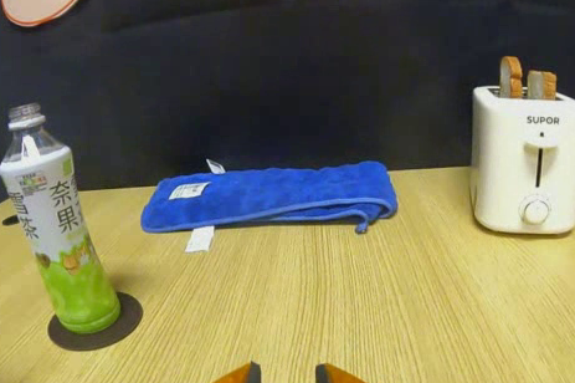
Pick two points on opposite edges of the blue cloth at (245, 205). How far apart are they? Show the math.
Real size: about 35.7 cm
Endpoints: (143, 212), (394, 195)
Apparent size = sqrt((394 - 143)^2 + (212 - 195)^2) = 252 px
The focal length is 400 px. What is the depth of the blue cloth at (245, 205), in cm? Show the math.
Depth = focal length * real size / apparent size = 400 * 35.7 / 252 = 56.7 cm
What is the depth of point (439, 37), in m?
0.558
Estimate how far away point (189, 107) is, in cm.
66.0
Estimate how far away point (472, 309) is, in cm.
30.2
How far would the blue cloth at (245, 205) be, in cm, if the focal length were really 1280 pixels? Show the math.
Depth = focal length * real size / apparent size = 1280 * 35.7 / 252 = 181.3 cm
